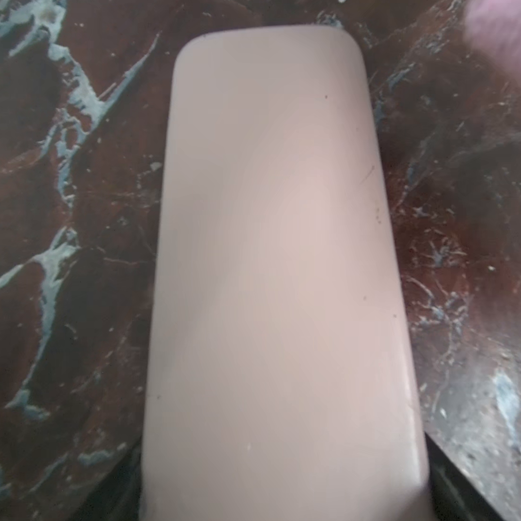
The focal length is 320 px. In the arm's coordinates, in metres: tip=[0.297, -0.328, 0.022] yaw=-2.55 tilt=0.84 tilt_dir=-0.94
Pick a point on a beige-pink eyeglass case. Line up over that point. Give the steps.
Beige-pink eyeglass case: at (276, 267)
Spot straight below the gripper: (283, 434)
Error right in the image ≈ -0.001 m
Error up in the image ≈ 0.042 m
Image right, in the arm's axes = (cos(yaw), sin(yaw)) = (cos(-2.55), sin(-2.55)) = (-0.830, -0.558)
Image up, in the arm's axes = (-sin(yaw), cos(yaw)) = (0.558, -0.830)
Move = error right × image right + error up × image up = -0.001 × (-0.830, -0.558) + 0.042 × (0.558, -0.830) = (0.024, -0.034) m
New position = tip + move = (0.297, -0.328) + (0.024, -0.034) = (0.321, -0.362) m
Distance to move = √(0.024² + (-0.034)²) = 0.042 m
Lined up to begin with (within 0.02 m)? 0.042 ≥ 0.02, so no
